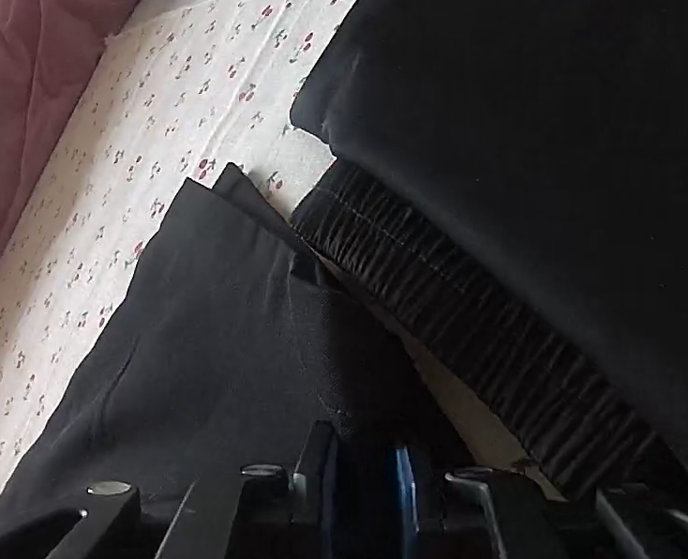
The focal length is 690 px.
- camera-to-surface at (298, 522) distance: 9.2 cm
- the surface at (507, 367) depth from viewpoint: 13.4 cm
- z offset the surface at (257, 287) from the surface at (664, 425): 12.2 cm
